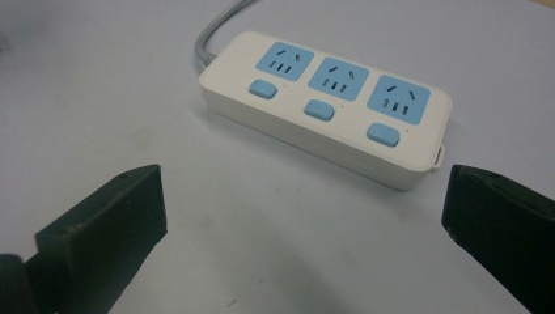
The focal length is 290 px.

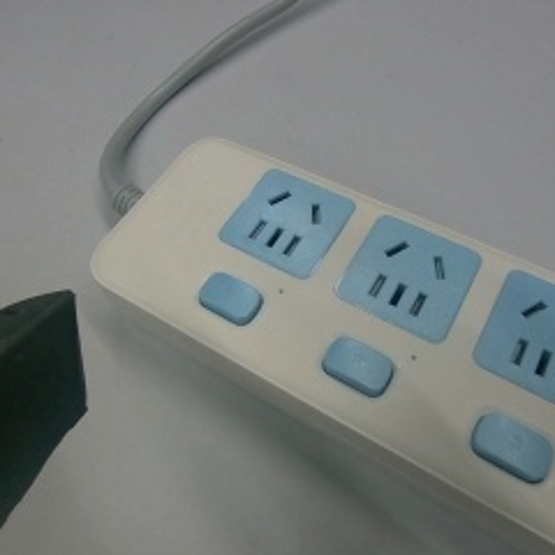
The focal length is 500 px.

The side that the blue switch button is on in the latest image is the right.
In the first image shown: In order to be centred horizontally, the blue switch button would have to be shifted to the left.
